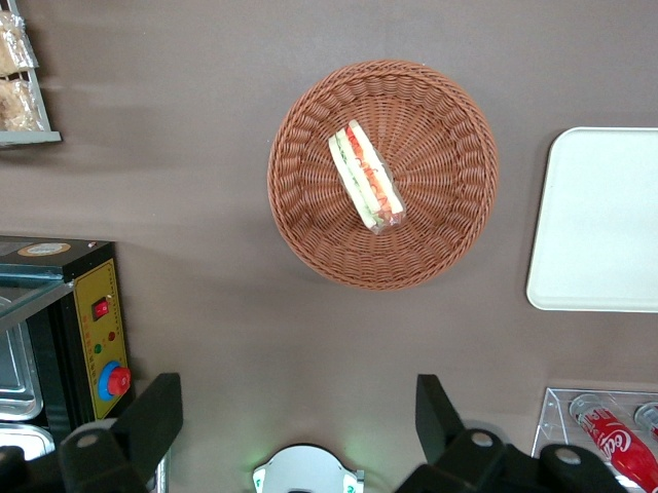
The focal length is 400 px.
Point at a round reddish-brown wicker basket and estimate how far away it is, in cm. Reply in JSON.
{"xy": [308, 205], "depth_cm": 56.6}
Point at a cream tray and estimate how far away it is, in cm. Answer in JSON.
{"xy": [601, 221], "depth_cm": 56.6}
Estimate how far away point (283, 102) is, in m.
0.538
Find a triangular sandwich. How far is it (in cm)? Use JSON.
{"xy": [364, 177], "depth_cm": 47.0}
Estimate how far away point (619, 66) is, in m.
0.508
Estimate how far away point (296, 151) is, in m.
0.531
